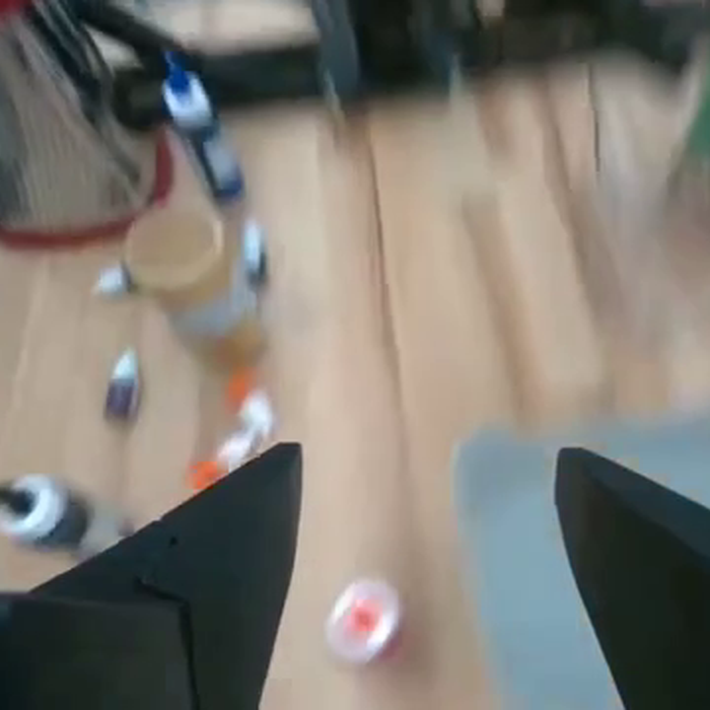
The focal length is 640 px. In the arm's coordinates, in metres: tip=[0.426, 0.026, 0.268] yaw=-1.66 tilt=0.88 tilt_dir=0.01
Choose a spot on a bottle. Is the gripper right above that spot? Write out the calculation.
Bottle: at (186, 101)
Going straight down, the gripper lands at: (460, 640)
Error right in the picture: about -0.172 m
Error up in the picture: about 0.337 m
Picture right, in the arm's axes = (cos(yaw), sin(yaw)) = (cos(-1.66), sin(-1.66)) = (-0.089, -0.996)
Picture up, in the arm's axes = (-sin(yaw), cos(yaw)) = (0.996, -0.089)
Move = error right * picture right + error up * picture up = -0.172 * (-0.089, -0.996) + 0.337 * (0.996, -0.089) = (0.351, 0.141) m
Goal = tip + move = (0.426, 0.026) + (0.351, 0.141) = (0.777, 0.167) m
Distance to move = sqrt(0.351^2 + 0.141^2) = 0.378 m
Lined up (within 0.02 m)? 0.378 >= 0.02, so no
